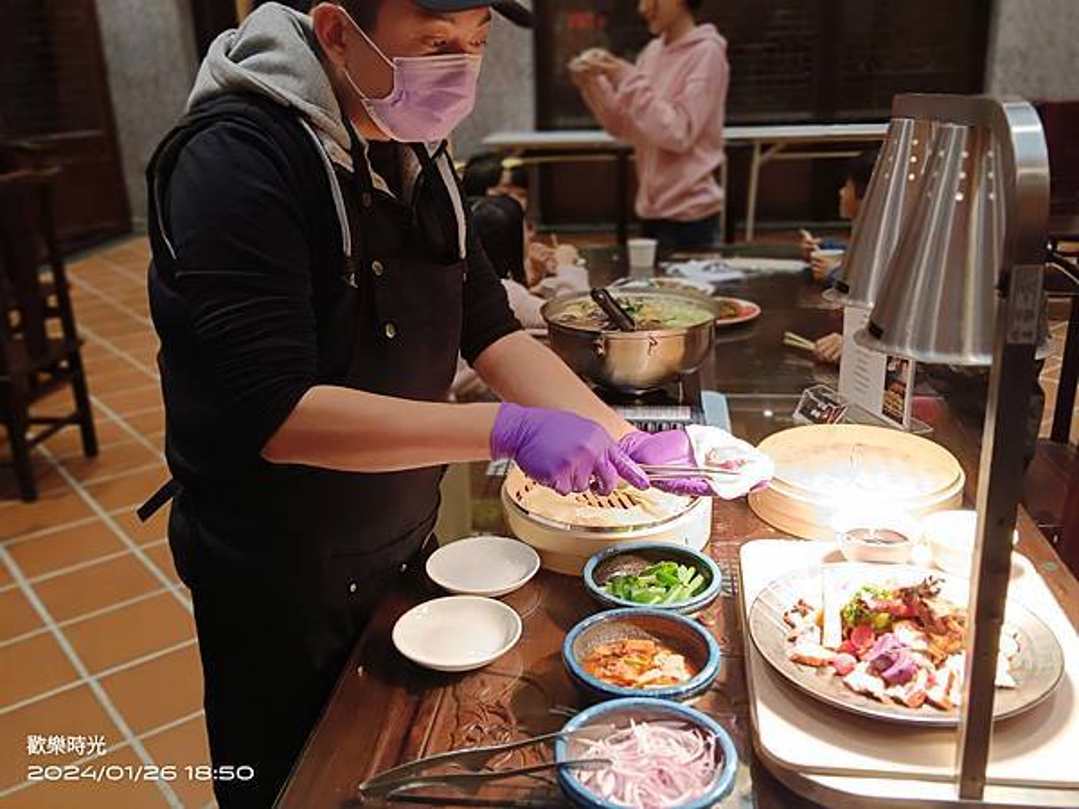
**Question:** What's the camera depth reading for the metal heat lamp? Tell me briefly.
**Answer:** It's 1.16 meters away.

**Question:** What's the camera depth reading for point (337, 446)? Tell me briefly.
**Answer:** It's 1.43 meters away.

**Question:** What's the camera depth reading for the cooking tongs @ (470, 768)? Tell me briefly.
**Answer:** It's 1.29 meters away.

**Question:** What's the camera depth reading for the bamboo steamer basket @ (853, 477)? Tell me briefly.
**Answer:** It's 1.74 meters away.

